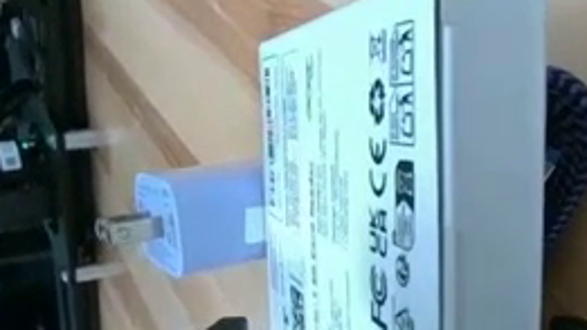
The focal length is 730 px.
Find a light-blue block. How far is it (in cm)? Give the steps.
Location: (187, 223)
Endpoints: (196, 166), (209, 271)
Apparent span = √((209 - 196)² + (271 - 166)²) = 106 px
Actual span ≈ 2.6 cm
Depth = focal length × actual span / apparent span = 730 × 2.6 / 106 = 17.9 cm
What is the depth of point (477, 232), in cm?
8.3
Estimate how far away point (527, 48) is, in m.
0.080
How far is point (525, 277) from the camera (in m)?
0.086
